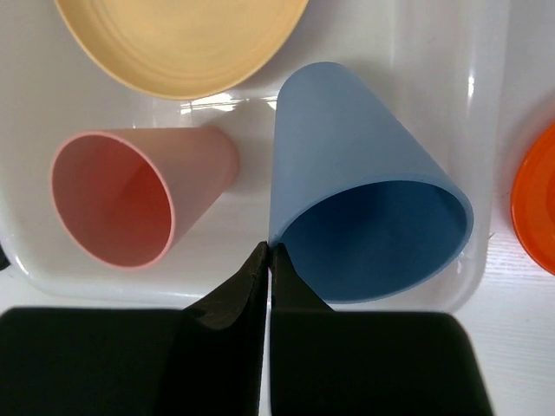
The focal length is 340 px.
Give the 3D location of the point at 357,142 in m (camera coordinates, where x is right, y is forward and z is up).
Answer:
(0.029, 0.137, 0.025)

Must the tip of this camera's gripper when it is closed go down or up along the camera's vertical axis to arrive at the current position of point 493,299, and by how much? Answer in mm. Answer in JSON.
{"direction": "down", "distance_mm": 63}

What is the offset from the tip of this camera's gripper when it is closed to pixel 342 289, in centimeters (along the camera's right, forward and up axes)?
(3.4, 2.1, -2.3)

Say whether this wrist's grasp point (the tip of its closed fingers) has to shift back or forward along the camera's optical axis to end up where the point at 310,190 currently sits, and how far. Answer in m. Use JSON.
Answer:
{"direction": "back", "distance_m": 0.023}

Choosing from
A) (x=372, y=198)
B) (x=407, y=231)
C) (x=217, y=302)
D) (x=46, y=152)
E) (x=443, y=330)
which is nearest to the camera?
(x=443, y=330)

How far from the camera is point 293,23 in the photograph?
0.214m

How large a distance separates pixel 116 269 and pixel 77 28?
0.177 m

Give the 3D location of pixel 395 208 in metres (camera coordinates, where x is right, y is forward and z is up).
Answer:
(0.060, 0.186, -0.002)

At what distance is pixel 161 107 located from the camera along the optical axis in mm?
311

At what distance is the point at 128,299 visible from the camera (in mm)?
229

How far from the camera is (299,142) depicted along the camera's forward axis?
154mm

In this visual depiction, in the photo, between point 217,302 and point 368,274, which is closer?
point 217,302

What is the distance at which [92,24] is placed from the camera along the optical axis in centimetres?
25.0

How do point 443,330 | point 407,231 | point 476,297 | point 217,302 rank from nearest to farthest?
point 443,330
point 217,302
point 407,231
point 476,297

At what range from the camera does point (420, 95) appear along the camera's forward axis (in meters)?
0.254

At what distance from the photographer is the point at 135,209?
23.8 cm

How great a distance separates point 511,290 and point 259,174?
0.240 m

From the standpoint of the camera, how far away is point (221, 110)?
0.296 meters

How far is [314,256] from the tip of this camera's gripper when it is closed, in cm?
4.1

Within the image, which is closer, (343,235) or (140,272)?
(343,235)

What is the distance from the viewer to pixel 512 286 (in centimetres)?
28.7

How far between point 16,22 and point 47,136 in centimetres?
7.6

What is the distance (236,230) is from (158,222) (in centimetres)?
11.2

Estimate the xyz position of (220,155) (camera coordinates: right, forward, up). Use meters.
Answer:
(-0.051, 0.267, 0.039)

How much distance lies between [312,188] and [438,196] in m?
0.066

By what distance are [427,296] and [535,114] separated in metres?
0.167
